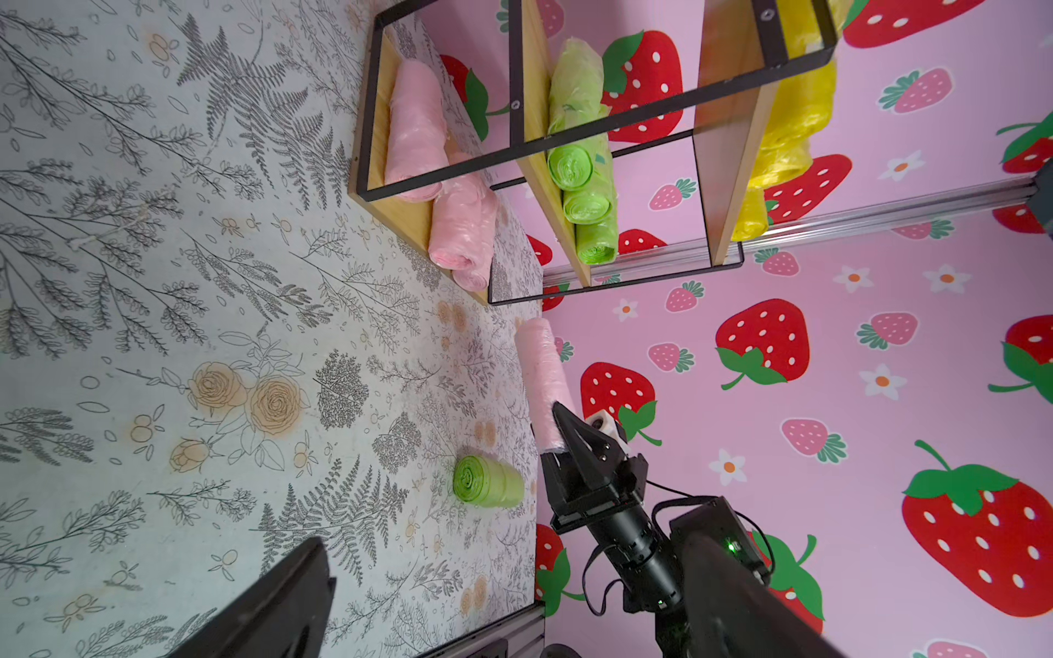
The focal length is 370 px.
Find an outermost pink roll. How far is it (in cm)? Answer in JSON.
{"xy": [414, 138], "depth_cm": 36.3}
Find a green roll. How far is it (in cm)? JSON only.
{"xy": [488, 483], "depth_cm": 44.7}
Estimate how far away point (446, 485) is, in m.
0.44
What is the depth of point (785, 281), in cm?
76.9
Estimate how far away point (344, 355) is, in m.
0.32
